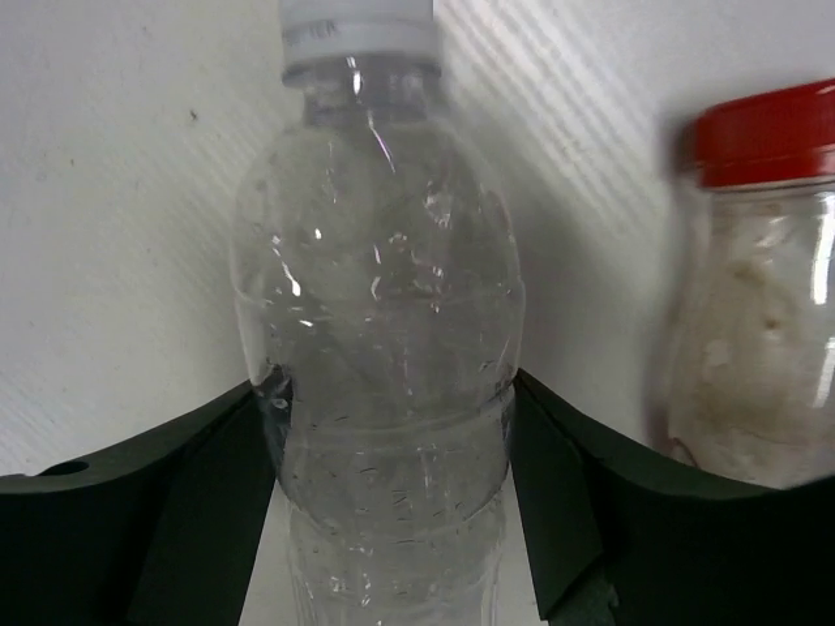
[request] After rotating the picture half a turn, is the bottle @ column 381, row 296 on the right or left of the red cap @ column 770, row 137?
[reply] right
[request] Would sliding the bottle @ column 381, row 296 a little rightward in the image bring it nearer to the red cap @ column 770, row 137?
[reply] yes
